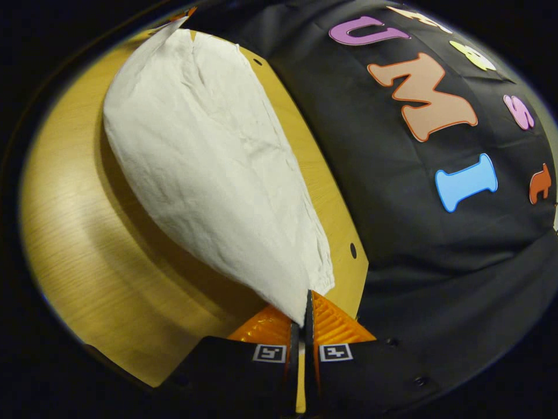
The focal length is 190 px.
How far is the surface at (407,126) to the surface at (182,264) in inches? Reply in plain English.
Around 27.1 inches.
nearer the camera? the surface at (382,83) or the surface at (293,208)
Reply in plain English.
The surface at (293,208) is nearer.
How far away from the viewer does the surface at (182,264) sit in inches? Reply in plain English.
The depth is 5.4 inches.
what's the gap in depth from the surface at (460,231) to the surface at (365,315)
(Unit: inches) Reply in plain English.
9.8 inches farther.
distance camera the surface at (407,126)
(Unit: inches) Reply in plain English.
The surface at (407,126) sits about 17.5 inches away.
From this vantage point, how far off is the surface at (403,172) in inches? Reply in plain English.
20.2 inches, roughly.
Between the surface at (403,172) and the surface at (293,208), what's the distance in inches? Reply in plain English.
It's about 18.1 inches.
